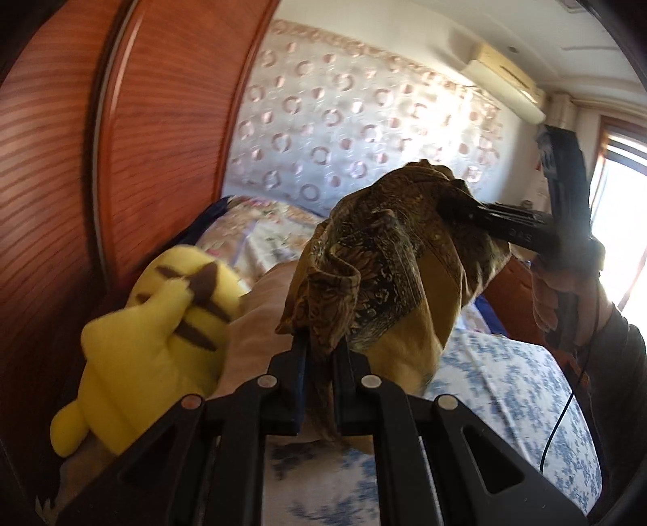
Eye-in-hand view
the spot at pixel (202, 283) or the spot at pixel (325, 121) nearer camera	spot at pixel (202, 283)
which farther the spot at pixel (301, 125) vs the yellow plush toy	spot at pixel (301, 125)
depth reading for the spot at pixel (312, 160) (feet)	6
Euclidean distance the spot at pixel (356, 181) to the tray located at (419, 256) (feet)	Not in this picture.
